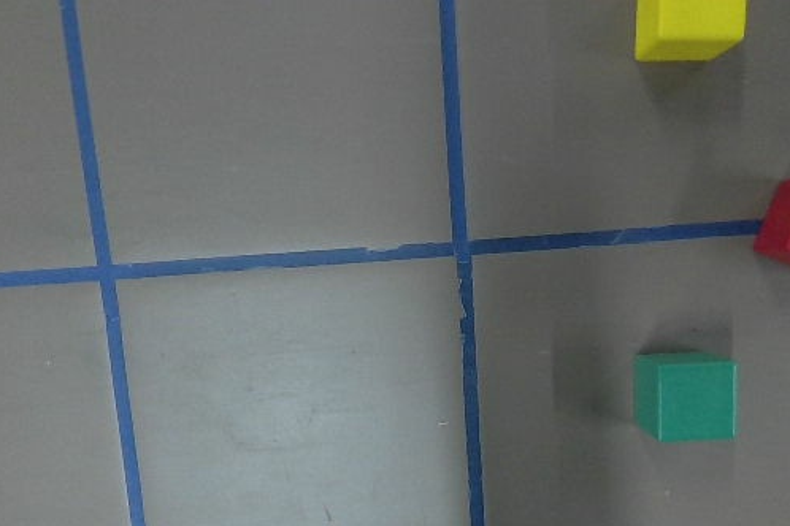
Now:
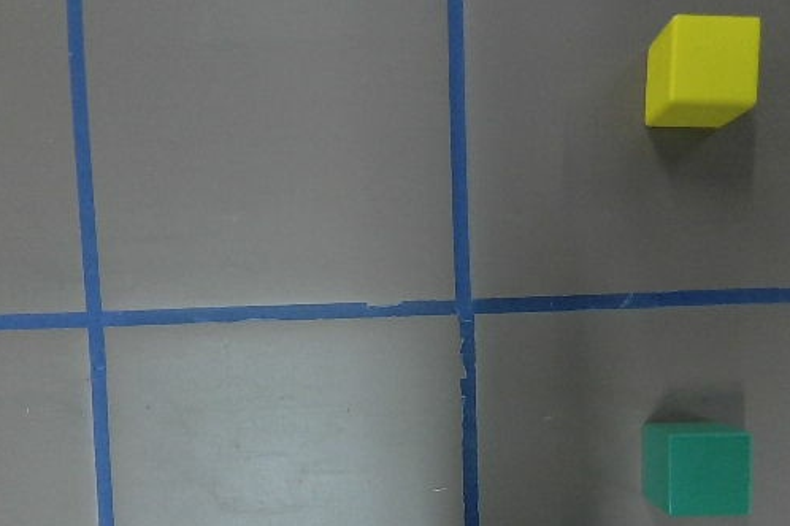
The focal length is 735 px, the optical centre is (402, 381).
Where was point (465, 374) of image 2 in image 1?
[464, 314]
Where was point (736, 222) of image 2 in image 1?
[725, 155]
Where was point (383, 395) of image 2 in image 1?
[386, 336]
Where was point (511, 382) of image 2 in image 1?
[508, 320]
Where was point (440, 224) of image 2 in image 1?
[435, 167]
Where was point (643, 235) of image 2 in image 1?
[634, 171]
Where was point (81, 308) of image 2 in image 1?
[92, 262]
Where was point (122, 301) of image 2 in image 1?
[131, 254]
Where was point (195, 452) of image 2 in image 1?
[210, 396]
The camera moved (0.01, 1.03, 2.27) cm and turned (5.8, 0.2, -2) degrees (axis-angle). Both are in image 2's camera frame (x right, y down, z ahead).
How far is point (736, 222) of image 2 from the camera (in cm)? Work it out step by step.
Match in image 1: (725, 155)
Lens distortion: small
With the camera's turn undone = (725, 155) rotated by (-5.8, -0.2, 2) degrees = (720, 245)
Shift in y = 245 - 222 = 23 px
Pixels from centre = 245 - 381 = -136 px
Depth = (focal length * move down - pixels from centre * move ahead) / shift = (735 * 1.03 - (-136) * 2.27) / 23 = (757.05 - (-308.72)) / 23 = 1065.77 / 23 = 46.3 cm
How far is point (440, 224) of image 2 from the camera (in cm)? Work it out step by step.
Match in image 1: (435, 167)
Lens distortion: small
With the camera's turn undone = (435, 167) rotated by (-5.8, -0.2, 2) degrees = (438, 247)
Shift in y = 247 - 224 = 23 px
Pixels from centre = 247 - 381 = -134 px
Depth = (focal length * move down - pixels from centre * move ahead) / shift = (735 * 1.03 - (-134) * 2.27) / 23 = (757.05 - (-304.18)) / 23 = 1061.23 / 23 = 46.1 cm
